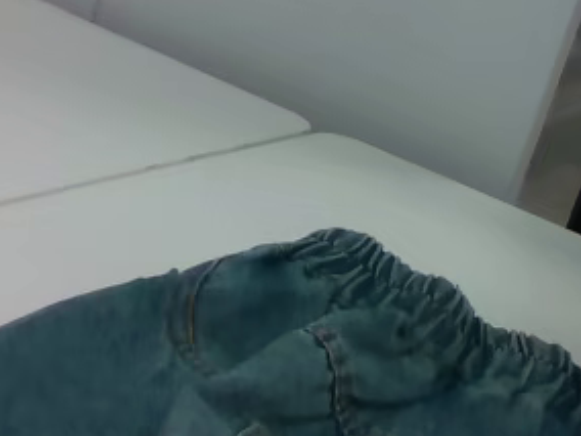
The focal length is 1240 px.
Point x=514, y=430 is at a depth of 46.8 centimeters.
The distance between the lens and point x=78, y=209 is 63.0 centimeters.
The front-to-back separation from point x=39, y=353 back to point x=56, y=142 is 27.0 centimeters.
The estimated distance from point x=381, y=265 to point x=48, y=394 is 16.5 centimeters.
